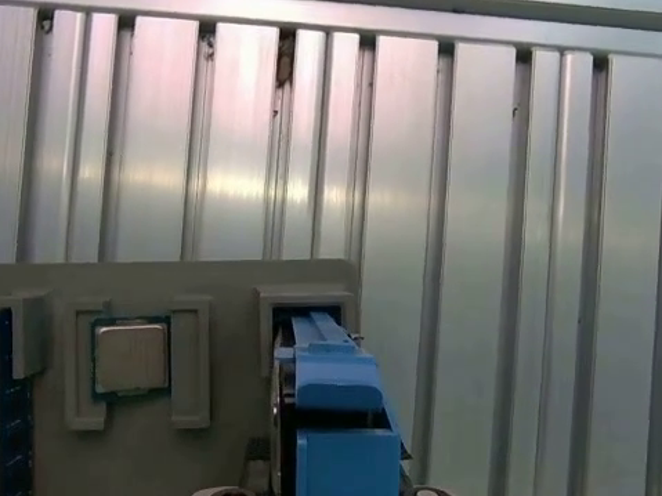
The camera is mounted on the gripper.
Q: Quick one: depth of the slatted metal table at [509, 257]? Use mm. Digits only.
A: 283
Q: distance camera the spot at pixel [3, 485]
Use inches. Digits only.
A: 8.8
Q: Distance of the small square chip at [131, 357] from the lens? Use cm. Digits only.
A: 24.2
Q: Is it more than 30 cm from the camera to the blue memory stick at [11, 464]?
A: No.
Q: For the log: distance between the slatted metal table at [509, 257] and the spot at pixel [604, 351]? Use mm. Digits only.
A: 67
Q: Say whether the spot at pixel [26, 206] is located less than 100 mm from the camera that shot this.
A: No.
